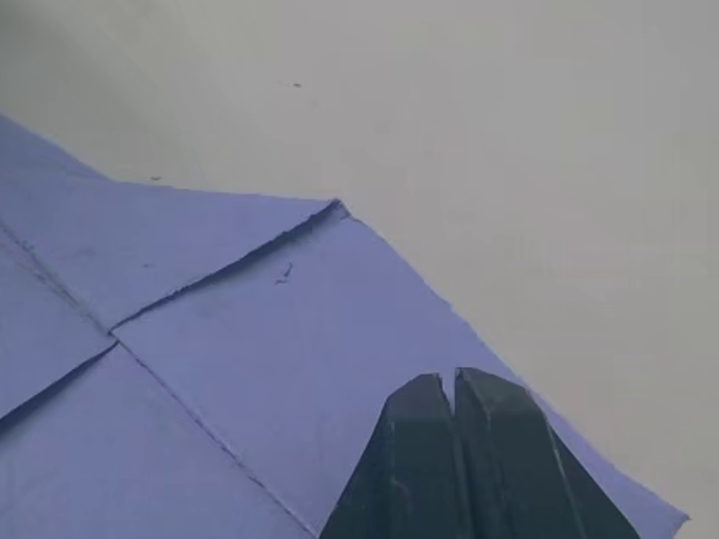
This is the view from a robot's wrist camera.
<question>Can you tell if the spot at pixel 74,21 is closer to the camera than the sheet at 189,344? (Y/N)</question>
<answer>N</answer>
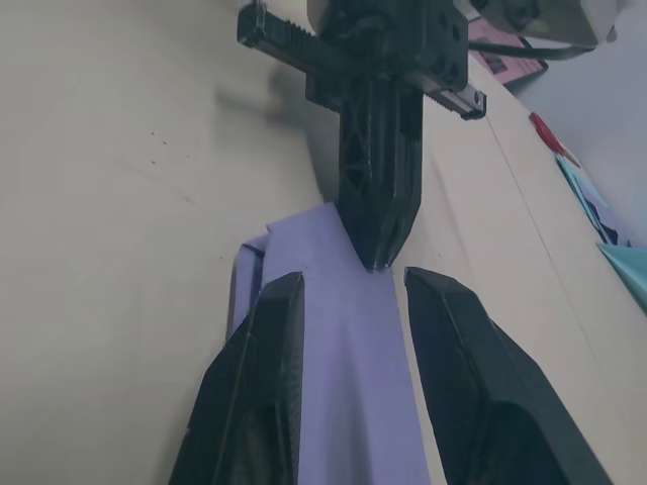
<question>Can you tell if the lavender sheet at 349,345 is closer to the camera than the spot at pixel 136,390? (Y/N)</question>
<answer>N</answer>
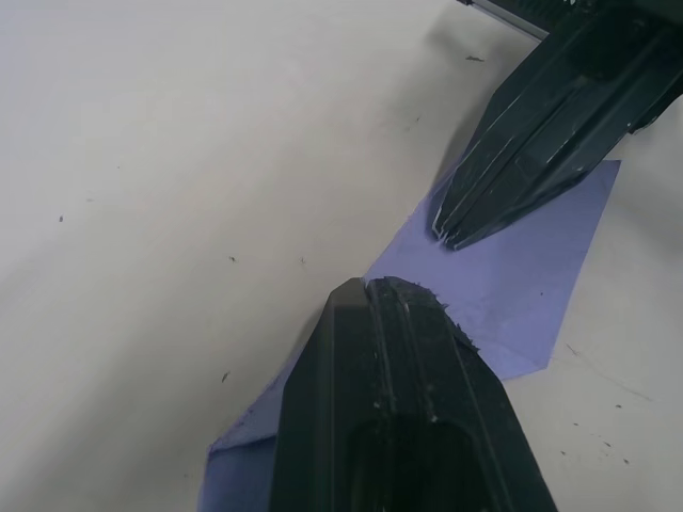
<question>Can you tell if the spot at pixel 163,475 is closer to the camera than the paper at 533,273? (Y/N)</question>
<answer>Y</answer>
